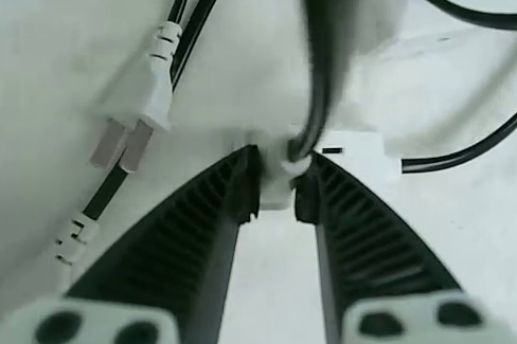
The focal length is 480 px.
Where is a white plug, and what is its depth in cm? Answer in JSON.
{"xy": [137, 105], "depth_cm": 15.0}
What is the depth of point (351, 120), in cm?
17.3
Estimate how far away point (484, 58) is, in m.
0.186
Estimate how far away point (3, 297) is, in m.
0.148
